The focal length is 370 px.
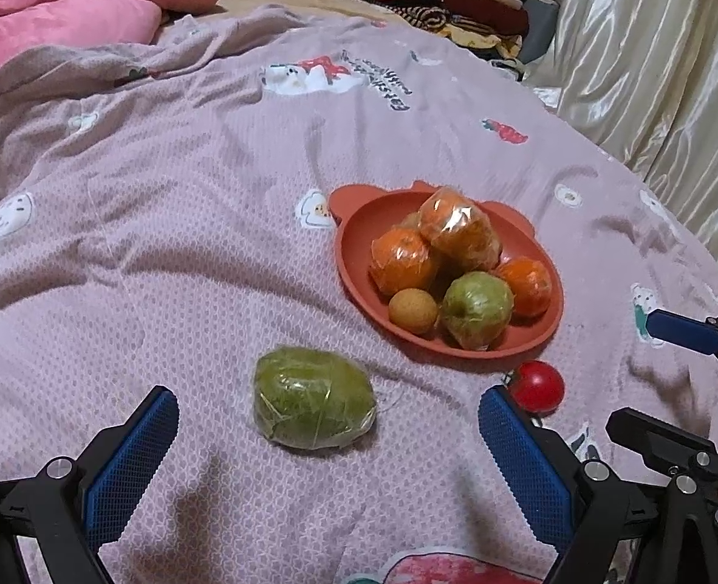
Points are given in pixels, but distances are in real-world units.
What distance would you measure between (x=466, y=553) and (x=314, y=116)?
352 mm

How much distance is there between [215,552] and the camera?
0.109m

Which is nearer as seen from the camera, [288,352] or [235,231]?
[288,352]

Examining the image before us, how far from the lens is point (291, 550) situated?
0.119m

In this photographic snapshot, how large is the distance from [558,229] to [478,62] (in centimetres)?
60.8

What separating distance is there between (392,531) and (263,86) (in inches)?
16.62

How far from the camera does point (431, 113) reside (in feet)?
1.307

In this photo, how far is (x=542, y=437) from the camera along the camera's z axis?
83mm

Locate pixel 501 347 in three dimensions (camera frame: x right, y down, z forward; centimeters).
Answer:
(8.6, 3.3, 21.3)

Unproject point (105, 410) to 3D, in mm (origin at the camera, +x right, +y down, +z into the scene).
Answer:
(-110, 53, 132)

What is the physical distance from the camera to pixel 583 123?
1170 mm

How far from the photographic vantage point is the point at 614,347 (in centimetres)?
22.4

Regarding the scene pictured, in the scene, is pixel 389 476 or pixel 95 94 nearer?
pixel 389 476

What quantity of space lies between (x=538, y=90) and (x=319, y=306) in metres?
1.518

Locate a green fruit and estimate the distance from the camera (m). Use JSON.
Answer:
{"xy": [313, 404], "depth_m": 0.138}

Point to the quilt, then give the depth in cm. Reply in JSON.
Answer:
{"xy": [133, 242], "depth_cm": 18.5}

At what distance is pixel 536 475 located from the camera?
0.248 feet

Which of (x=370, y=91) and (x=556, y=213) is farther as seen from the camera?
(x=370, y=91)

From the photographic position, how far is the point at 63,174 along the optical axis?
20.1 centimetres
